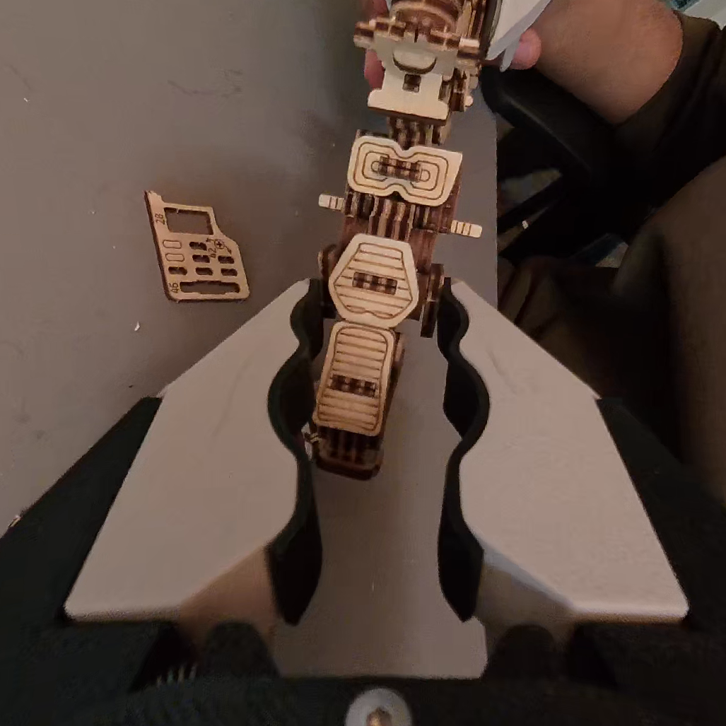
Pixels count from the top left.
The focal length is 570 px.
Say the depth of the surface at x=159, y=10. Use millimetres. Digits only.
213

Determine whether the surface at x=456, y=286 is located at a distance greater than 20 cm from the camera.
No.

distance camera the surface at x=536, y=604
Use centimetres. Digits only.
7

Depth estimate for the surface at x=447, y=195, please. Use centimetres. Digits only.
12

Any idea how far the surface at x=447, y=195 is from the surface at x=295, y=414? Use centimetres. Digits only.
6

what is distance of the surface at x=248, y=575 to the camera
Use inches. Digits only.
3

